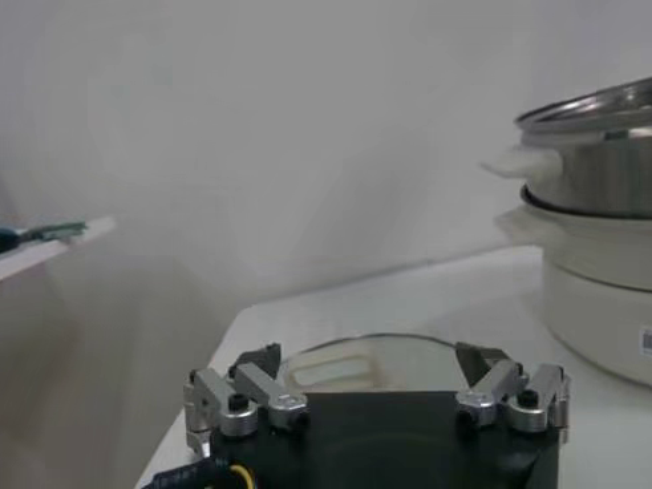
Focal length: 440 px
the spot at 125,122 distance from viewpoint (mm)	706
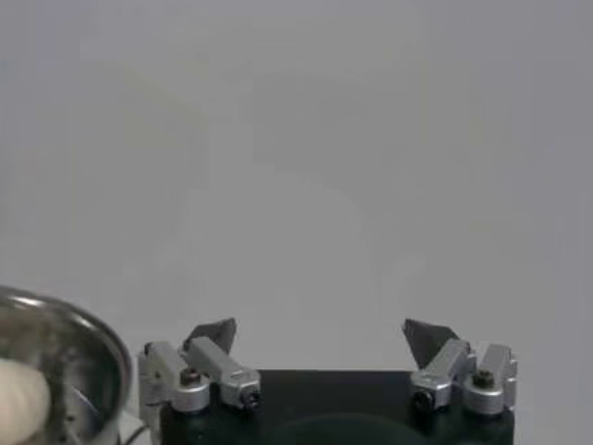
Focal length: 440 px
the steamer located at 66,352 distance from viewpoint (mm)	380
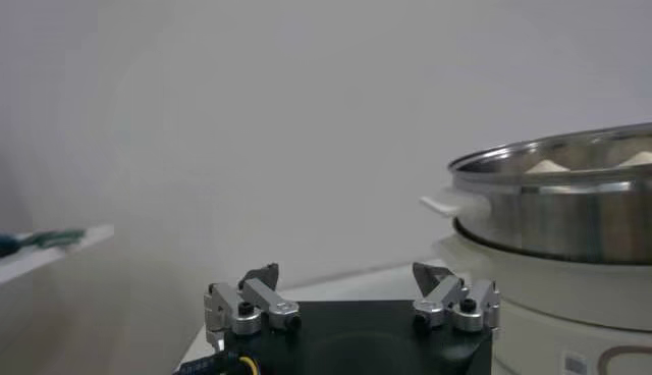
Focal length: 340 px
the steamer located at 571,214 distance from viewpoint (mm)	255
